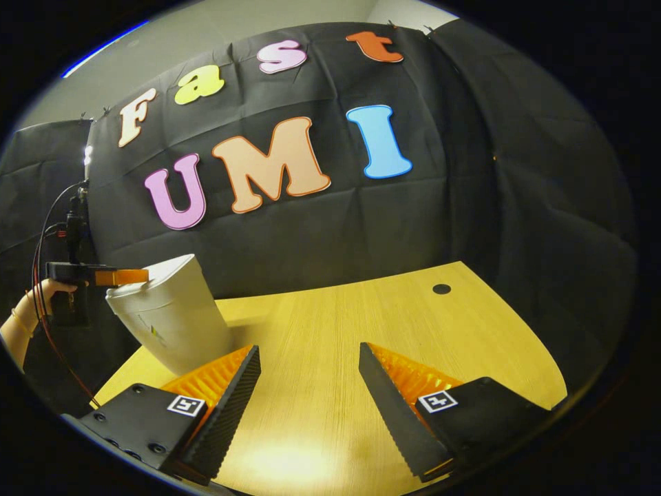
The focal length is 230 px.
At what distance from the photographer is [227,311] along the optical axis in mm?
716

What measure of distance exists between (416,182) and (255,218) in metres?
0.532

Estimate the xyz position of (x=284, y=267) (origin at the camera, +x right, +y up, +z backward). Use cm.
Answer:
(-15.8, -7.5, -77.3)

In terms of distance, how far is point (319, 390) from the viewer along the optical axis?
1.077 ft

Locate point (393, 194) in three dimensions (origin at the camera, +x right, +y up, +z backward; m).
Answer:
(0.197, 0.190, -0.667)

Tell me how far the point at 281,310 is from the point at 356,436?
49.3cm

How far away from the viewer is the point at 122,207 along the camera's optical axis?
69.3 cm

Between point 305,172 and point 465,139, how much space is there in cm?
55.8

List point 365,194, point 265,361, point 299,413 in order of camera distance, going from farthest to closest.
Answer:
point 365,194
point 265,361
point 299,413

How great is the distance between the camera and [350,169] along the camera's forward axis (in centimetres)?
64.8

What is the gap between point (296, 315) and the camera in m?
0.613

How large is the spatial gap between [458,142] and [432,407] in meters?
0.801

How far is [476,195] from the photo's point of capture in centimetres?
63.8

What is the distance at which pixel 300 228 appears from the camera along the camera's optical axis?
0.722 m

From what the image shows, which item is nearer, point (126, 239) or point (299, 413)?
point (299, 413)

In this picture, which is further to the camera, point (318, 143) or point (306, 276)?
point (306, 276)

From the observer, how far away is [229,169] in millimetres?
657

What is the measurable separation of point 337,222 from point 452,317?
0.458 meters

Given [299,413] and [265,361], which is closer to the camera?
[299,413]

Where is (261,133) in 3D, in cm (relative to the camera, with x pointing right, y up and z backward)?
(-20.3, 42.3, -61.3)

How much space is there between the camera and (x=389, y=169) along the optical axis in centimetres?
64.0

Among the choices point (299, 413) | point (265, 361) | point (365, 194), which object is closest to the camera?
point (299, 413)

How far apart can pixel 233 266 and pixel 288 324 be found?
0.365 m
